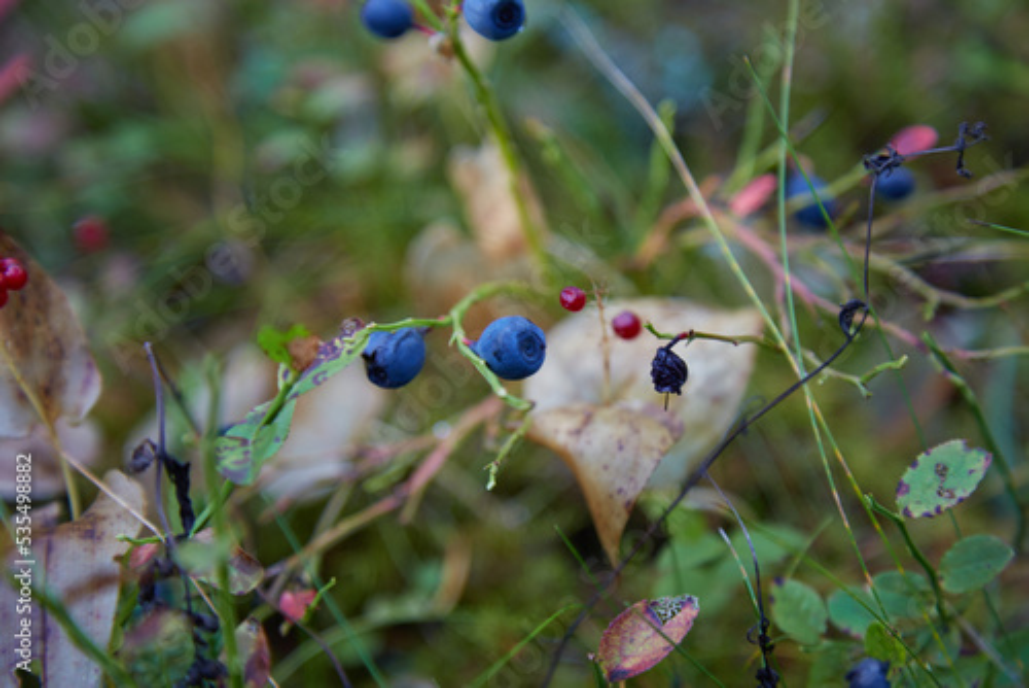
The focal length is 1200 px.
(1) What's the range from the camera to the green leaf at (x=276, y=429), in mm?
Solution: 119 mm
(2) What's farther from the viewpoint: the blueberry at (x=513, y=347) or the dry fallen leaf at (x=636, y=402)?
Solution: The dry fallen leaf
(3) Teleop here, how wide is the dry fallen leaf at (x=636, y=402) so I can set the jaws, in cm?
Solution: 2.4 cm
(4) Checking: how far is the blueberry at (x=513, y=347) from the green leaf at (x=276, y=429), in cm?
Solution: 2.5 cm
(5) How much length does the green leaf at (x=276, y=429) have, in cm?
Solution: 2.0 cm
